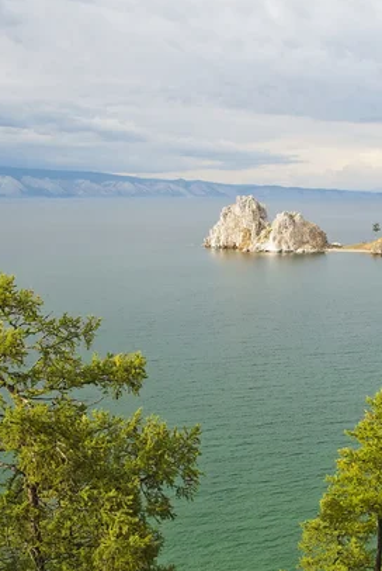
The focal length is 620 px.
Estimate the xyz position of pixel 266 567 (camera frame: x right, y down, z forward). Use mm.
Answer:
(4307, 16196, 35569)

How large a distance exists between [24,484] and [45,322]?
5415mm

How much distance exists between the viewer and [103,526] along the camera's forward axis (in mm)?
18155

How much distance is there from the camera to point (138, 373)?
21788 millimetres

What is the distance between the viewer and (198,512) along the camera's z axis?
41643 millimetres

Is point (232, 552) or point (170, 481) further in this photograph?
point (232, 552)

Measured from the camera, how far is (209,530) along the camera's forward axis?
129 ft

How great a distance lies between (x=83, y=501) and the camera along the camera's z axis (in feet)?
63.4

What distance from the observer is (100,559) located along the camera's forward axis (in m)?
17.6

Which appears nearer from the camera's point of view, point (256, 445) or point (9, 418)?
point (9, 418)

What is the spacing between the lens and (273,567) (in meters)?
35.5

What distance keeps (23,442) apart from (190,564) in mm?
21640

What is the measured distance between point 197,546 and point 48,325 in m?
22.8

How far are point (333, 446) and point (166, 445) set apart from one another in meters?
33.7

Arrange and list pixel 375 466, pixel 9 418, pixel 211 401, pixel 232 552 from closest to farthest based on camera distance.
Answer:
pixel 9 418 → pixel 375 466 → pixel 232 552 → pixel 211 401

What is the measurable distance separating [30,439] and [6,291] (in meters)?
4.97

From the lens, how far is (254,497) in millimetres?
42814

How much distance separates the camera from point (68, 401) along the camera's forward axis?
20427mm

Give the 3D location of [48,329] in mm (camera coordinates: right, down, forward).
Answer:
(-4874, 1528, 21150)

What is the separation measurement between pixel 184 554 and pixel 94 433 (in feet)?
62.0

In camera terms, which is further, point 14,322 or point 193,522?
point 193,522

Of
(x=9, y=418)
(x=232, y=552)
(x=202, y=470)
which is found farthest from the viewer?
(x=202, y=470)

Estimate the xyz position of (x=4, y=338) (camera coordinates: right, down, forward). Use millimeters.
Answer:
(-5860, 1673, 19458)
